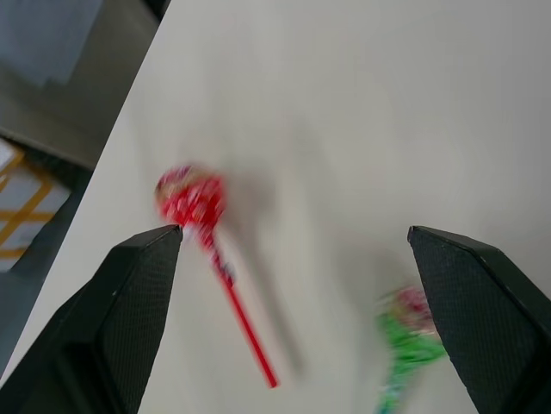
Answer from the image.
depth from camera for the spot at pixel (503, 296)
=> Around 2.5 inches.
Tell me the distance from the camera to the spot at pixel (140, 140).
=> Around 6.7 inches.
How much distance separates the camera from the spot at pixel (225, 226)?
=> Around 6.0 inches.
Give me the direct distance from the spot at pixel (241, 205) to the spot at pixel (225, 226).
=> Around 0.5 inches.
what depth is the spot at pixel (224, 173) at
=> Around 6.1 inches.
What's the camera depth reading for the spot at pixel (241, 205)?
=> Around 6.0 inches.
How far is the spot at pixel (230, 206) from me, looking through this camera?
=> Around 6.1 inches.
